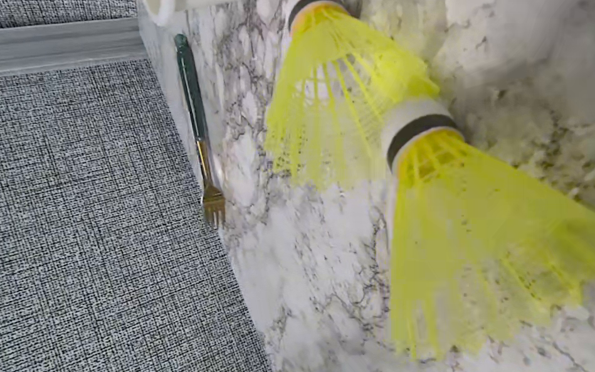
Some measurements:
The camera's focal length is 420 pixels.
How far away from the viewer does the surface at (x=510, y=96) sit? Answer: Estimated at 0.126 m.
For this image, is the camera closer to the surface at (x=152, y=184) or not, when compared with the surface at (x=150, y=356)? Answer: No.
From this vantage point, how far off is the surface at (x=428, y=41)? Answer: It's about 0.154 m away.
